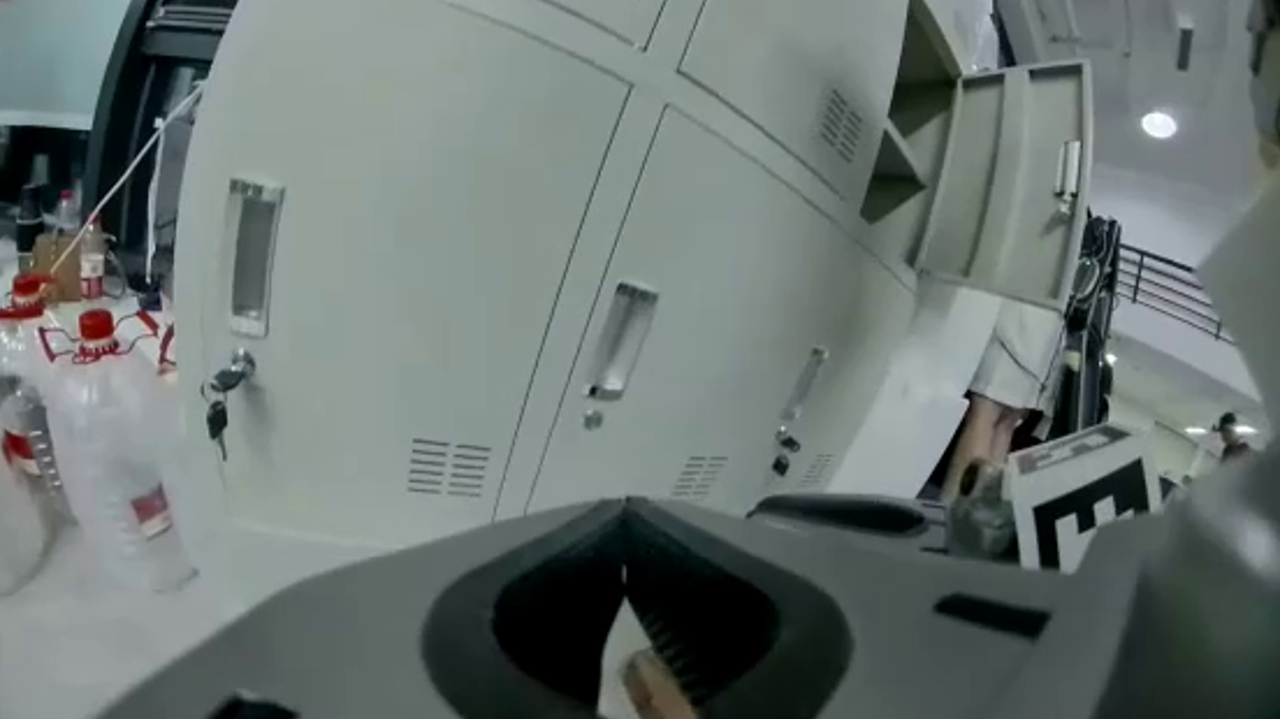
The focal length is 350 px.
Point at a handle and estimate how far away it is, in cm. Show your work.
Location: (634, 302)
Endpoints: (602, 401), (640, 286)
Span in pixels = sqrt((640 - 602)^2 + (401 - 286)^2) = 121 px
Real span ≈ 10.6 cm
Distance = focal length * real span / span in pixels = 350 * 10.6 / 121 = 30.7 cm
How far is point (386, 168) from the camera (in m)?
0.188
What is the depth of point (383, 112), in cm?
17.5
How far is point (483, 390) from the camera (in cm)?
26.2
